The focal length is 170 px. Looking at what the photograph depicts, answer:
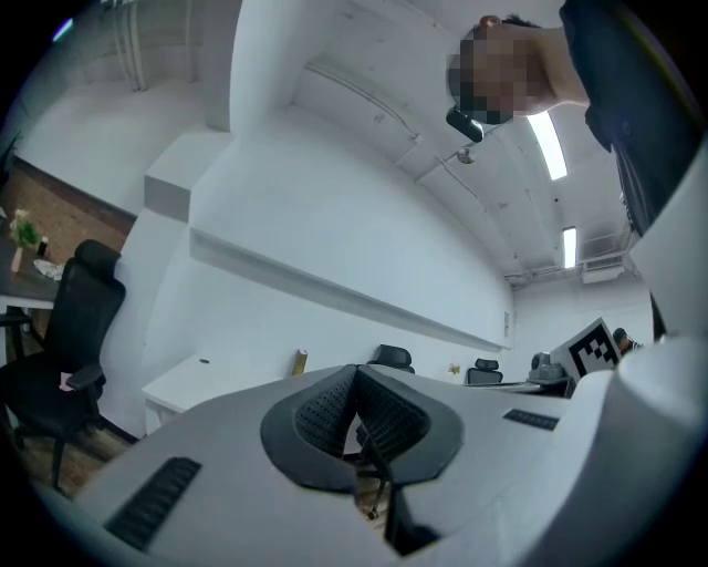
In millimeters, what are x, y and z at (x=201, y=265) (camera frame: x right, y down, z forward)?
(-983, -112, 846)

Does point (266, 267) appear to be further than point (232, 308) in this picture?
Yes

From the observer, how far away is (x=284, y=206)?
1027 mm

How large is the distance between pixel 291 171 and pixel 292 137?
0.403 metres

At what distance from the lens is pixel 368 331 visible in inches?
53.58

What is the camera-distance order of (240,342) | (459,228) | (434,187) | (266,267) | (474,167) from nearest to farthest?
1. (240,342)
2. (266,267)
3. (474,167)
4. (434,187)
5. (459,228)

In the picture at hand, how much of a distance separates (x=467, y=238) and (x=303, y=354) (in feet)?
8.969

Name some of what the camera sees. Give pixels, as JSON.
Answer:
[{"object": "table", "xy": [194, 387]}]

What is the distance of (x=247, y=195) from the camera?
90.8 cm

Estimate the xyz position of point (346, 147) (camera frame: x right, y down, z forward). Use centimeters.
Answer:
(-8.3, -133.3, 138.5)

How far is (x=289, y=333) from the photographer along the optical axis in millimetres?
1062

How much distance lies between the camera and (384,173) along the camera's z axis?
5.174 ft

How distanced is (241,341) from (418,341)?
157.6cm

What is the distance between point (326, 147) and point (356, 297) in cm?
138.4

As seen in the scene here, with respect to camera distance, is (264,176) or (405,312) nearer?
(264,176)

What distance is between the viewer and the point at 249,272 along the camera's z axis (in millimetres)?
998

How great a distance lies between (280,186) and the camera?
1028mm

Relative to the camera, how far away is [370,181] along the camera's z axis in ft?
4.751
